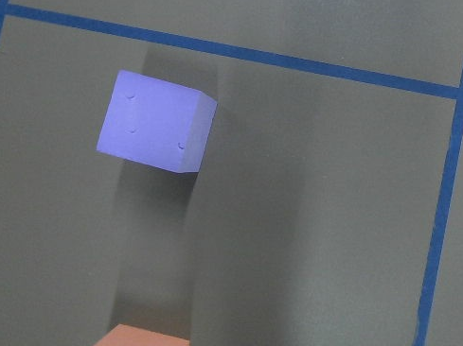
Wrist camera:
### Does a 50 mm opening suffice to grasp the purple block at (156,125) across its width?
no

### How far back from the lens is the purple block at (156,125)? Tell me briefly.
The estimated depth of the purple block at (156,125) from the camera is 307 mm.

